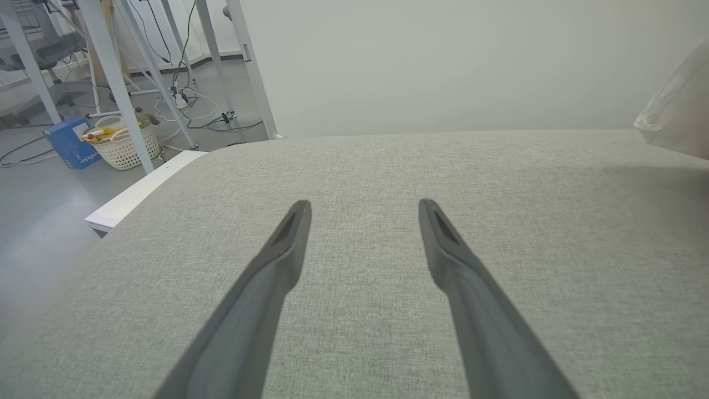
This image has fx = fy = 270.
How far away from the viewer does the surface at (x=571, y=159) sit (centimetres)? about 28.2 centimetres
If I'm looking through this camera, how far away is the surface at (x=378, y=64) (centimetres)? about 54.5 centimetres
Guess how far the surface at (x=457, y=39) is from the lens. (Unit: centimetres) about 49.5 centimetres
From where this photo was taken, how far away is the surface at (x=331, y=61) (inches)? about 21.8 inches
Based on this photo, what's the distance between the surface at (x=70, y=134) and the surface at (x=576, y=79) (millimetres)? about 1765 millimetres
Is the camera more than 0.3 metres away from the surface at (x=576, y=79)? yes
